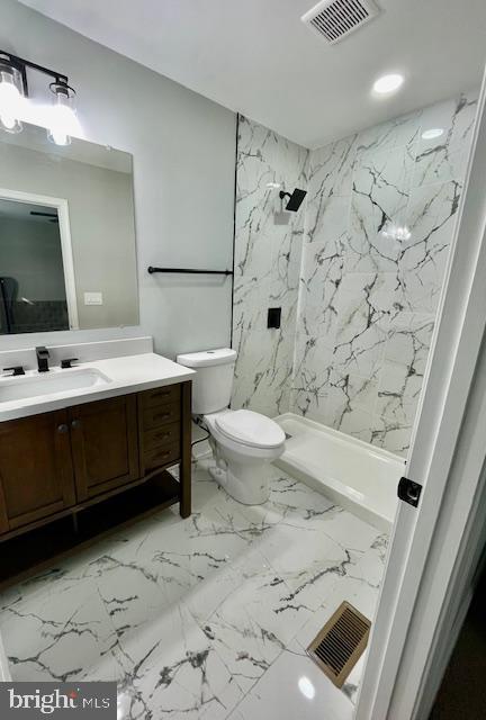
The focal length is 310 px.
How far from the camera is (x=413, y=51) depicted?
4.57ft

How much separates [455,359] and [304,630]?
1263mm

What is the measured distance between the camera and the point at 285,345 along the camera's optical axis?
8.74 ft

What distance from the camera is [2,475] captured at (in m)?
1.08

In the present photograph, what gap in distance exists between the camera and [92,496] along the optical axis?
4.37 feet

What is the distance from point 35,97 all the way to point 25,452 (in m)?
1.47

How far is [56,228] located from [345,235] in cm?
184

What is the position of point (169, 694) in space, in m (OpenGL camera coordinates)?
(-0.24, -1.09, -1.00)

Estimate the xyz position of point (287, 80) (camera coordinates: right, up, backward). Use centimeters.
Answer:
(23, 146, -161)

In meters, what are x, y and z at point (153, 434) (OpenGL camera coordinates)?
(-0.42, -0.35, -1.46)

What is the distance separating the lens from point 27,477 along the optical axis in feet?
3.75

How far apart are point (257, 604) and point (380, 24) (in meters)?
2.44

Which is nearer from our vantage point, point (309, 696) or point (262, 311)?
point (309, 696)

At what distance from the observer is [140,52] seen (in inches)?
57.3

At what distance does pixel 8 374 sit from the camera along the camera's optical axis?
4.53ft

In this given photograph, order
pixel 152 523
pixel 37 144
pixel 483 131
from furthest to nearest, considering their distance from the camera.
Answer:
1. pixel 152 523
2. pixel 37 144
3. pixel 483 131

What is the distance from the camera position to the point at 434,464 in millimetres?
573

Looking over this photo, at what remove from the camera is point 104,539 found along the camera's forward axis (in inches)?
60.9

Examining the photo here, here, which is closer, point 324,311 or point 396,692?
point 396,692

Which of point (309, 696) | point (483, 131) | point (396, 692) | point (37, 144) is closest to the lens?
point (483, 131)

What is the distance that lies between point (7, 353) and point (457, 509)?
66.8 inches

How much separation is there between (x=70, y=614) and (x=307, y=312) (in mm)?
2343

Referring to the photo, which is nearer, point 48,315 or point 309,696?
point 309,696
